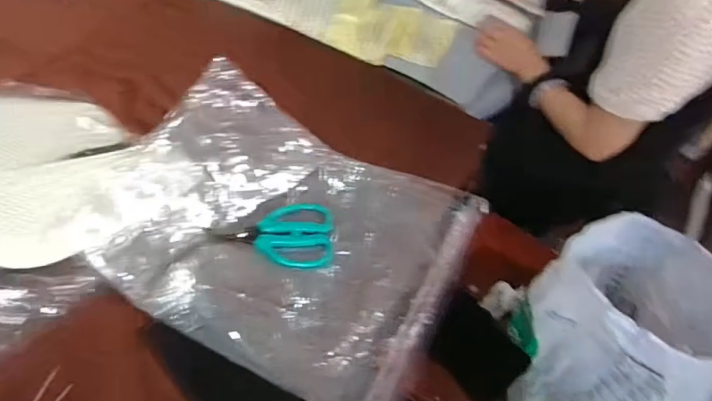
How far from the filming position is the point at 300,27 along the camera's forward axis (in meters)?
0.959

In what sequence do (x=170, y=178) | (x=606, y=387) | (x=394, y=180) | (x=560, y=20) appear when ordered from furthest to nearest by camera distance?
1. (x=560, y=20)
2. (x=606, y=387)
3. (x=394, y=180)
4. (x=170, y=178)

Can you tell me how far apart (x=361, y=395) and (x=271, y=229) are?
21.6 centimetres

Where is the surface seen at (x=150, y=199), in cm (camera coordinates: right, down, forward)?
(-22.3, -0.1, 51.0)

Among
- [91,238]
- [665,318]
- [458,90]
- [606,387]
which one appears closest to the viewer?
[91,238]

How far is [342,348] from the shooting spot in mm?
467

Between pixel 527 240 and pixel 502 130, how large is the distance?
0.828 feet

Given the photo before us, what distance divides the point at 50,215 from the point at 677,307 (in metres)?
0.862

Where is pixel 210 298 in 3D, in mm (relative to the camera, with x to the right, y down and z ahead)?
(-149, 100, 479)

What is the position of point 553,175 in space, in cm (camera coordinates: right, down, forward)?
(42.2, -5.2, 107.7)

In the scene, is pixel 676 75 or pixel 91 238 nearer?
pixel 91 238

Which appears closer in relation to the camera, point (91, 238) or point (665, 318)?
point (91, 238)

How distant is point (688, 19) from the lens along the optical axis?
66.1cm

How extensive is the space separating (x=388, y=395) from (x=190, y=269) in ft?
0.792

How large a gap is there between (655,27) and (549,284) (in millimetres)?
379

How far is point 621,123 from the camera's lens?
2.548 ft

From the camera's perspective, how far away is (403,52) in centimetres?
98.4

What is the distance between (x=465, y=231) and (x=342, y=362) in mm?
202

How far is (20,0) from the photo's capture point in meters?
0.791

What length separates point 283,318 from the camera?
477 mm

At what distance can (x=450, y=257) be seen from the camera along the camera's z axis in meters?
0.541

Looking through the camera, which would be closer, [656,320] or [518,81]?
[656,320]

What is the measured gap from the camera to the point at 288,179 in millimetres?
586
